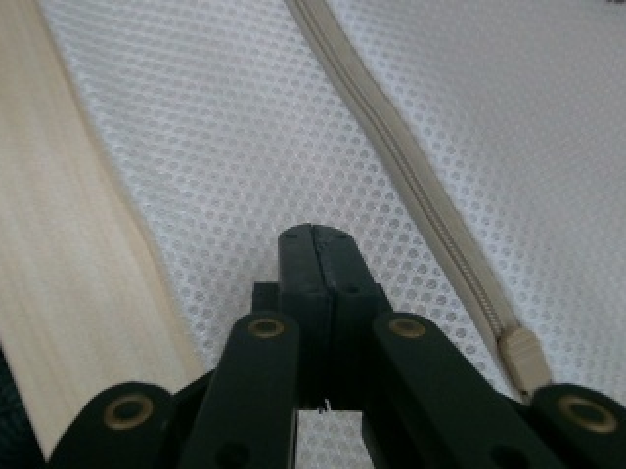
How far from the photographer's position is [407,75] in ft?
0.47

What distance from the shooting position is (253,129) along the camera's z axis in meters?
0.14

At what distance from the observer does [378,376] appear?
6.3cm

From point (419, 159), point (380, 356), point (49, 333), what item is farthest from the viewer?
point (419, 159)

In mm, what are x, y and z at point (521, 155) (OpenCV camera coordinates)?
(66, -25, 142)

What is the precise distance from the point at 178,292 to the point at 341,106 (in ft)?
0.26

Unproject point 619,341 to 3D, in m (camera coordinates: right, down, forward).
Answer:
(0.090, 0.032, 0.134)

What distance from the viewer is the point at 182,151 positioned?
13.1 cm

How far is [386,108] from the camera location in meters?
0.14

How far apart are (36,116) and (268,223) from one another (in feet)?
0.27

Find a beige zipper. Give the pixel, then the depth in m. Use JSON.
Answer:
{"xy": [407, 184], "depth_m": 0.136}

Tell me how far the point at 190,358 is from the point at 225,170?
0.188 feet

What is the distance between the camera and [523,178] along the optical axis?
0.462ft

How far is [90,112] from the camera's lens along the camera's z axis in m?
0.13

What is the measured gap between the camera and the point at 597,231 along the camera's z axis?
0.14 m

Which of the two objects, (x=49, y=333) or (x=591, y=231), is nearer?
(x=49, y=333)

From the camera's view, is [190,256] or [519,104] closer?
[190,256]

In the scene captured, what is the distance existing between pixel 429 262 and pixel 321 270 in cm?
6.4

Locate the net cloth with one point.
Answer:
(253, 147)
